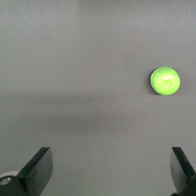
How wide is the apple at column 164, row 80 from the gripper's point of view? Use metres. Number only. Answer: 0.073
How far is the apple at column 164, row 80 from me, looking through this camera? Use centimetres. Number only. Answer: 49.8
